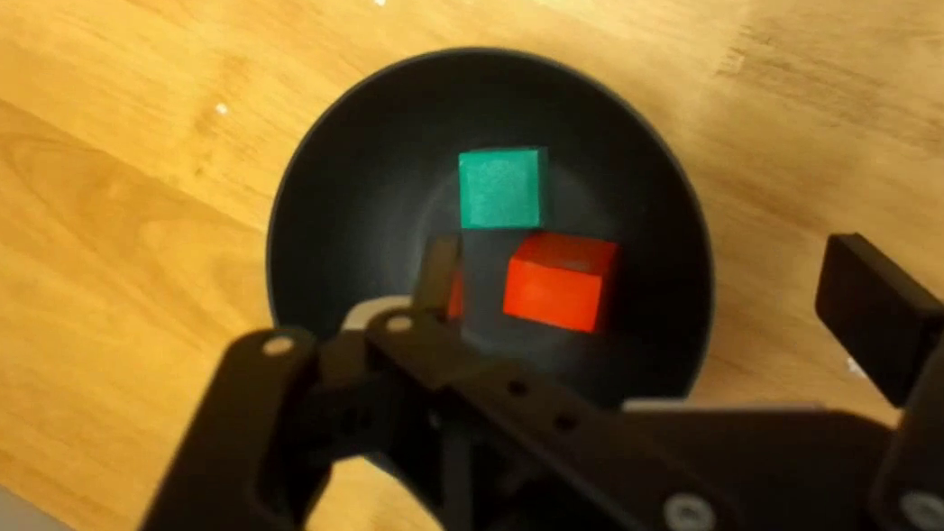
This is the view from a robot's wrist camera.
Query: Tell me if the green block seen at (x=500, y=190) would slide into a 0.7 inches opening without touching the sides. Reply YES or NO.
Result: NO
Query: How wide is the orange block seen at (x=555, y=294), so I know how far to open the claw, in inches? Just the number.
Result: 1.6
